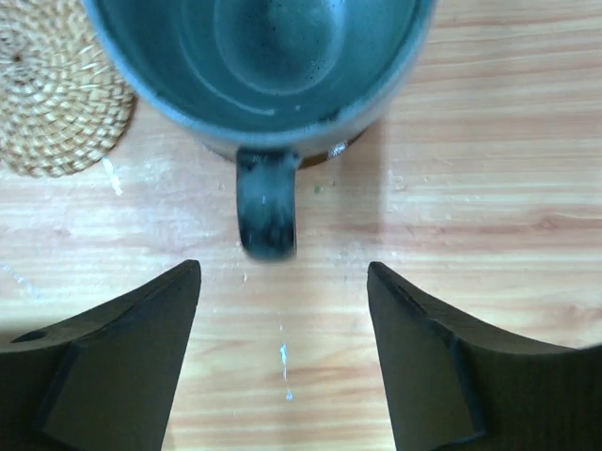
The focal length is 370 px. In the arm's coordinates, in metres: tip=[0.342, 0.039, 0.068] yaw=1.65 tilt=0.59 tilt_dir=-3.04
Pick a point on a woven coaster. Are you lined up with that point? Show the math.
Woven coaster: pixel (68, 102)
Going straight down, the gripper lands at: (287, 234)
Offset right in the picture: about -0.104 m
Offset up in the picture: about 0.067 m
Picture right, in the arm's axes = (cos(yaw), sin(yaw)) = (cos(1.65), sin(1.65)) = (-0.079, 0.997)
Picture up, in the arm's axes = (-sin(yaw), cos(yaw)) = (-0.997, -0.079)
Move = offset right * picture right + offset up * picture up = -0.104 * (-0.079, 0.997) + 0.067 * (-0.997, -0.079) = (-0.059, -0.109) m
Goal = tip + move = (0.342, 0.039) + (-0.059, -0.109) = (0.283, -0.070) m
Distance to move = sqrt((-0.059)^2 + (-0.109)^2) = 0.124 m
Lined up (within 0.02 m)? 0.124 >= 0.02, so no
